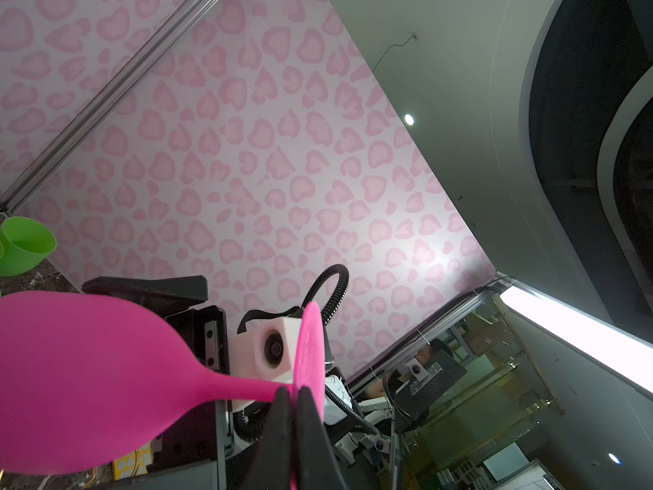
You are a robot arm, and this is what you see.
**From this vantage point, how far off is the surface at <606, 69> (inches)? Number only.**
73.1

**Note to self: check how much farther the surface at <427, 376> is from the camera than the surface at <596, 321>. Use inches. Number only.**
8.5

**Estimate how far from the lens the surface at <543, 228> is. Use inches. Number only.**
99.9

